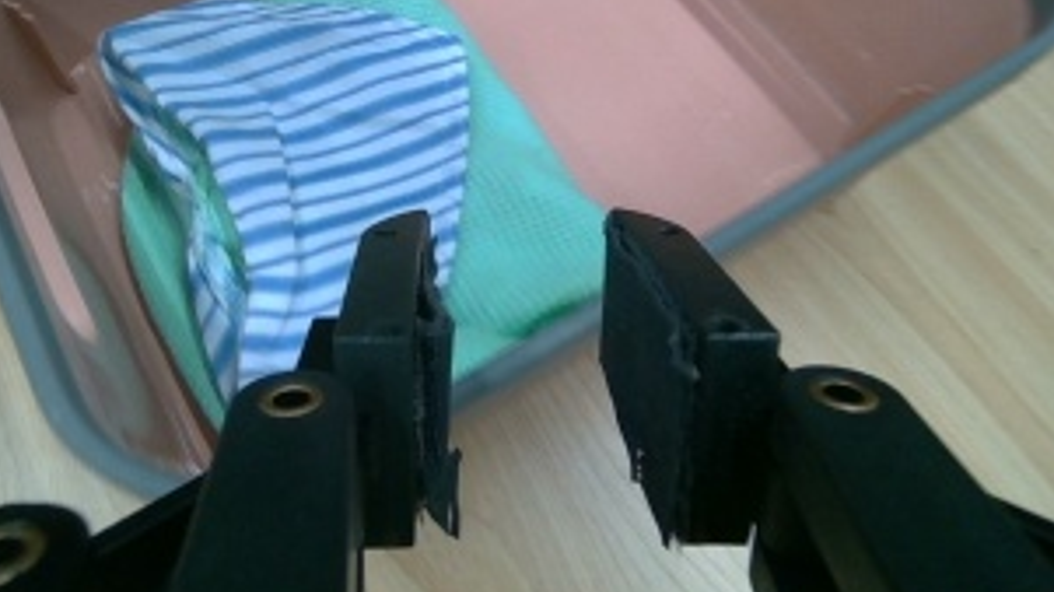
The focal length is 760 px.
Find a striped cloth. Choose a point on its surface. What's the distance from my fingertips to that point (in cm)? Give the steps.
Where the fingertips would meet: at (514, 264), depth ≈ 11.2 cm
Striped cloth: at (292, 103), depth ≈ 23.2 cm
Forward = object depth − fingertip depth = 23.2 − 11.2 = 12.0 cm
Right of the fingertips ≈ -5.8 cm
Down from the fingertips ≈ -4.2 cm
Distance = √(forward² + right² + down²) = √(12.0² + (-5.8)² + (-4.2)²) = 14.0 cm
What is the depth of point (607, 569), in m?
0.206
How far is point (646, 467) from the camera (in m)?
0.086
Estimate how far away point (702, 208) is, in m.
0.257
